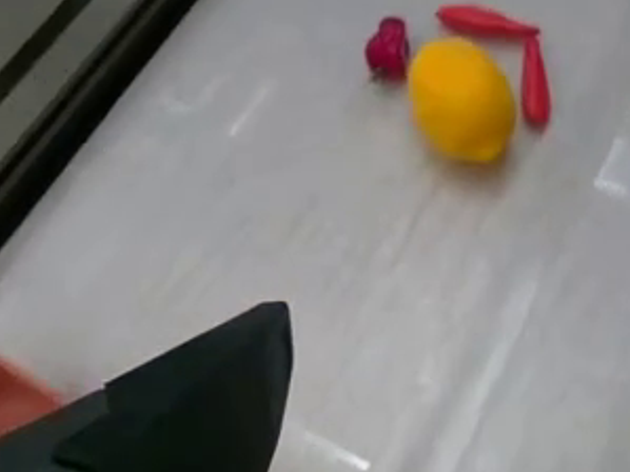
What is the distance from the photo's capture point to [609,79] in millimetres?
344

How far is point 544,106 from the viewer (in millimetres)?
343

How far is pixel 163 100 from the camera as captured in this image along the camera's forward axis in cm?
42.1

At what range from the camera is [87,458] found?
0.066 metres

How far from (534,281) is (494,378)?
50 mm

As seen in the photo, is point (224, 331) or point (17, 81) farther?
point (17, 81)

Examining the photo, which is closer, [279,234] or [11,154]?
[279,234]

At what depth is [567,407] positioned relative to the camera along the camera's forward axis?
28.2cm

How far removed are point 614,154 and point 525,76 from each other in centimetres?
6.5

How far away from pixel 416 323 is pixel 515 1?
0.203 m

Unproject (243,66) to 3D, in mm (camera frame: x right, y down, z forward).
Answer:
(-40, -101, 417)

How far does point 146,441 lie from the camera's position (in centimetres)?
7.1

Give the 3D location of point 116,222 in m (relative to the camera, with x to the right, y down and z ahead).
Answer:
(-0.103, -0.008, 0.391)

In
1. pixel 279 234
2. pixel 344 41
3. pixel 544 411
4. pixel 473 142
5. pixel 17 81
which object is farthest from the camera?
pixel 17 81

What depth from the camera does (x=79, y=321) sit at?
0.370 meters

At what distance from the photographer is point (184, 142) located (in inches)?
15.88

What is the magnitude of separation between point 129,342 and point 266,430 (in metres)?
0.271

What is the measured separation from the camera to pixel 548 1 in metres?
0.377

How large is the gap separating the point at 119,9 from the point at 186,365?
74.38 inches

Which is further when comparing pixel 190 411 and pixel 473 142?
pixel 473 142

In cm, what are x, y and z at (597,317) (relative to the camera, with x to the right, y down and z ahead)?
(12.8, 3.7, 29.3)

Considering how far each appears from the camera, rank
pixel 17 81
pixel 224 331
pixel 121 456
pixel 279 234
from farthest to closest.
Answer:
pixel 17 81 → pixel 279 234 → pixel 224 331 → pixel 121 456

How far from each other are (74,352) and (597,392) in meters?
0.251
